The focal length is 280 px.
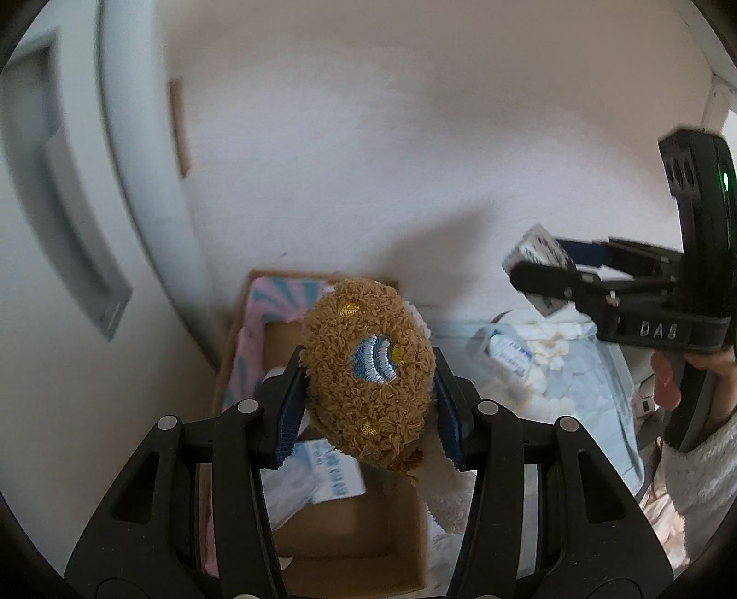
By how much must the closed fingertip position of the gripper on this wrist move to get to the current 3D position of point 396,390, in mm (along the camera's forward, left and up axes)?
(-38, -9, -1)

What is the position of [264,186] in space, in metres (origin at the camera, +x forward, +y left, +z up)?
(0.229, 0.093, 0.087)

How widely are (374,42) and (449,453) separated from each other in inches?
9.22

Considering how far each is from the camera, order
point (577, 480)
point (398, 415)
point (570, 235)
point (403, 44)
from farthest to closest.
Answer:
point (570, 235)
point (403, 44)
point (398, 415)
point (577, 480)

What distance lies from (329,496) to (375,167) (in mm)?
303

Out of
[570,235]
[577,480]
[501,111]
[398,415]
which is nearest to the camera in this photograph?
[577,480]

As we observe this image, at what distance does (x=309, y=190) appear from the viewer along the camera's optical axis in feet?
0.78

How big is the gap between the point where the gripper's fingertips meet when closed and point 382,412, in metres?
0.04

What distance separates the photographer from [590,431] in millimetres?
295

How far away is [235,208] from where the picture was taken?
0.791ft

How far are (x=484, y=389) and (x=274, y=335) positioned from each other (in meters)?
0.28

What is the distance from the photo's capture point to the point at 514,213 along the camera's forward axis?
0.875 ft

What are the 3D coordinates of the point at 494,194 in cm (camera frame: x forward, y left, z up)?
(25.0, -12.3, 8.9)

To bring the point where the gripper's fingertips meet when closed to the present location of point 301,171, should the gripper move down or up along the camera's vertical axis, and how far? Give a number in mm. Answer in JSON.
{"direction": "up", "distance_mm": 131}

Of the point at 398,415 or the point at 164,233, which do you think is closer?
the point at 398,415

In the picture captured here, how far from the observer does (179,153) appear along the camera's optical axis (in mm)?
185

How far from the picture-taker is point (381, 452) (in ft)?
0.28

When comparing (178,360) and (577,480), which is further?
(178,360)

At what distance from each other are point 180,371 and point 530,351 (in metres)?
0.47

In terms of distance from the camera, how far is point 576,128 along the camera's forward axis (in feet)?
0.62

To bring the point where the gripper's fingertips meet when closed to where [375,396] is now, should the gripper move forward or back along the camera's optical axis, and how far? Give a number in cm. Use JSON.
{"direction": "back", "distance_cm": 3.9}

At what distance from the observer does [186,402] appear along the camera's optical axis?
0.26 m

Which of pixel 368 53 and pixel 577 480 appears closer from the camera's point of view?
pixel 577 480

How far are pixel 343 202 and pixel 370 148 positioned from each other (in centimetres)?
5.7

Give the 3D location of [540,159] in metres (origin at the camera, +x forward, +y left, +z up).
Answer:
(0.218, -0.164, 0.121)

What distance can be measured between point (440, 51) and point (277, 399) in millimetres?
233

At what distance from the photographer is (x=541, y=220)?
273mm
